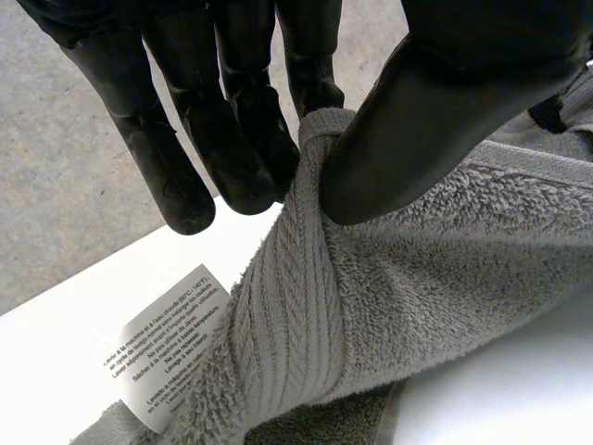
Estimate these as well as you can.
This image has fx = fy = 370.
Prompt: How far away from the viewer does the spot at pixel 18,65 sit?
a) 163.5 centimeters b) 92.3 centimeters c) 289.8 centimeters d) 52.1 centimeters
Response: d

Prompt: distance from camera to the spot at pixel 185,247?
a) 131.2 centimeters b) 84.1 centimeters c) 53.9 centimeters d) 204.8 centimeters
Response: c

Prompt: Compute the depth of the spot at pixel 239,222 in camera coordinates.
a) 54.3 centimeters b) 95.0 centimeters c) 290.4 centimeters d) 166.1 centimeters
Response: a

Prompt: How much distance separates the camera from the spot at pixel 371,53?
a) 41.3 centimeters b) 85.4 centimeters c) 176.6 centimeters
Response: b

Prompt: How far does the camera sit from the spot at pixel 342,86?
a) 166.4 centimeters b) 82.7 centimeters
Response: b

Prompt: How far into the scene is the spot at pixel 52,213, counting from the camera?
a) 57.4 centimeters b) 13.3 centimeters c) 27.6 centimeters
Response: a

Prompt: how far away is the spot at pixel 28,34 from the camera in this shot
a) 14.3 centimeters b) 7.5 centimeters c) 52.1 centimeters d) 27.3 centimeters
Response: c

